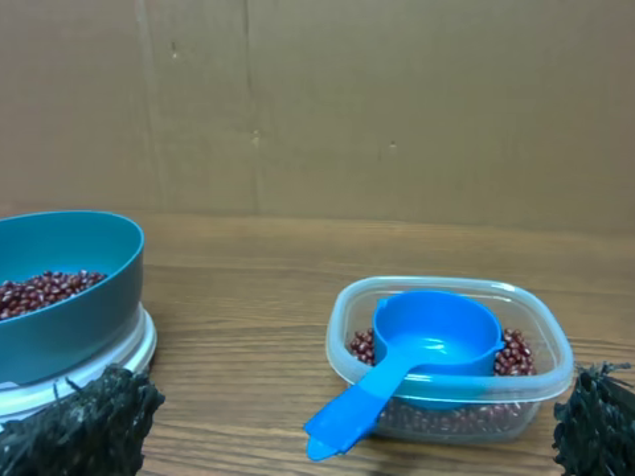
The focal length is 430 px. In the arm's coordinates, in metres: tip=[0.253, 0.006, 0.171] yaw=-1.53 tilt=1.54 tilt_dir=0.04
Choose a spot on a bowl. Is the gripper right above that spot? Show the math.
Bowl: at (20, 349)
Going straight down, the gripper lands: below the picture
Offset right in the picture ≈ -0.201 m
Offset up in the picture ≈ 0.126 m
Picture right, in the arm's axes = (cos(yaw), sin(yaw)) = (cos(-1.53), sin(-1.53)) = (0.041, -0.999)
Picture up, in the arm's axes = (-sin(yaw), cos(yaw)) = (0.999, 0.041)
Move = offset right * picture right + offset up * picture up = -0.201 * (0.041, -0.999) + 0.126 * (0.999, 0.041) = (0.118, 0.206) m
New position = tip + move = (0.253, 0.006) + (0.118, 0.206) = (0.371, 0.212) m
Length of the move = sqrt(0.118^2 + 0.206^2) = 0.237 m
Lined up (within 0.02 m)? 0.237 >= 0.02, so no
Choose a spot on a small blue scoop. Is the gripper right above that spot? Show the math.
Small blue scoop: at (438, 331)
Going straight down, the gripper lands: below the picture
Offset right in the picture ≈ 0.063 m
Offset up in the picture ≈ 0.198 m
Picture right, in the arm's axes = (cos(yaw), sin(yaw)) = (cos(-1.53), sin(-1.53)) = (0.041, -0.999)
Picture up, in the arm's axes = (-sin(yaw), cos(yaw)) = (0.999, 0.041)
Move = offset right * picture right + offset up * picture up = 0.063 * (0.041, -0.999) + 0.198 * (0.999, 0.041) = (0.200, -0.055) m
New position = tip + move = (0.253, 0.006) + (0.200, -0.055) = (0.453, -0.049) m
Length of the move = sqrt(0.200^2 + (-0.055)^2) = 0.207 m
Lined up (within 0.02 m)? 0.207 >= 0.02, so no
